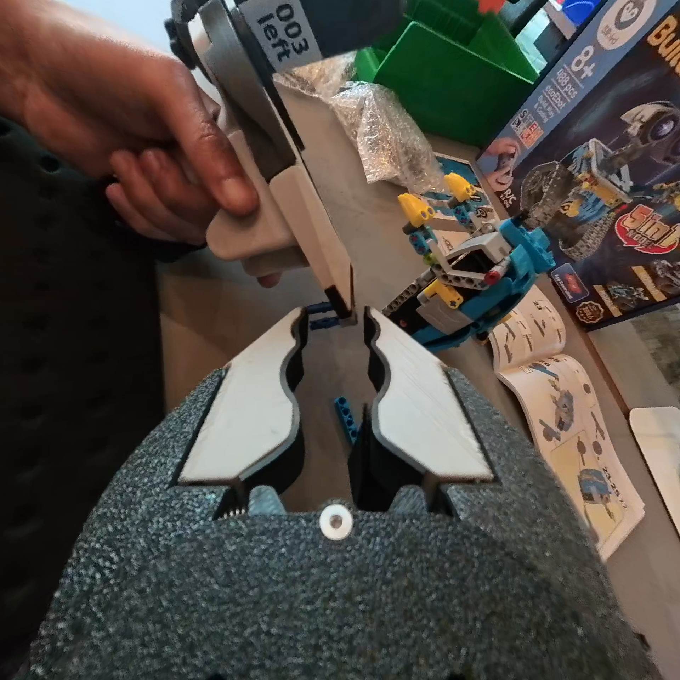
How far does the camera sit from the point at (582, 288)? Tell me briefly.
15.5 inches, roughly.
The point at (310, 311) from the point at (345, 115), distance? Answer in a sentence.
I'd say 12.2 inches.
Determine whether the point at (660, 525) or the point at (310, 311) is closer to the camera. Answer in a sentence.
I'd say the point at (310, 311).
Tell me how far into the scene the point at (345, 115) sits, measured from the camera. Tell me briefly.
Maybe 13.1 inches.
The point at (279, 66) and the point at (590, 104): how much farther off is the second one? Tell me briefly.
6.4 inches farther.
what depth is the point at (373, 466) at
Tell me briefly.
Close to 3.1 inches.
